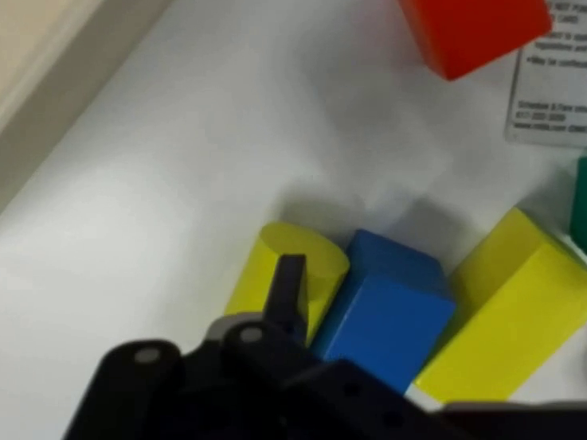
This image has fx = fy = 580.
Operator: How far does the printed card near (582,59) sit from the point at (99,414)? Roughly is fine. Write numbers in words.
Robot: Fifteen centimetres.
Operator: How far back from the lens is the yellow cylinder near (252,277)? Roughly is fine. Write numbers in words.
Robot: Seventeen centimetres.
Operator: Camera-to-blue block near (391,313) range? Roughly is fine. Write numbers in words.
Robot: Sixteen centimetres.
